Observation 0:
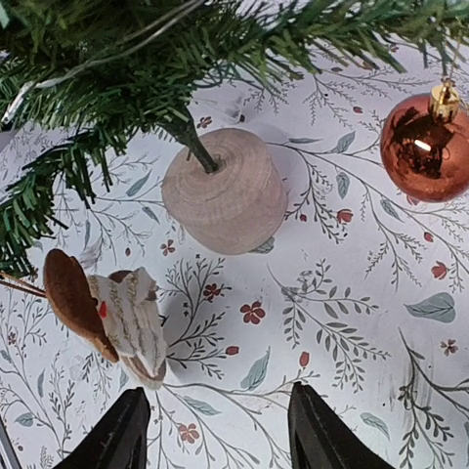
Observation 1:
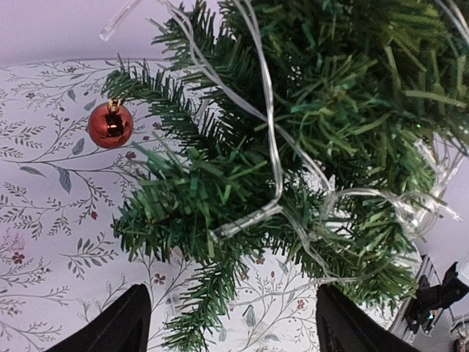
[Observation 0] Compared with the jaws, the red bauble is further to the right in the image.
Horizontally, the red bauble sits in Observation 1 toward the left.
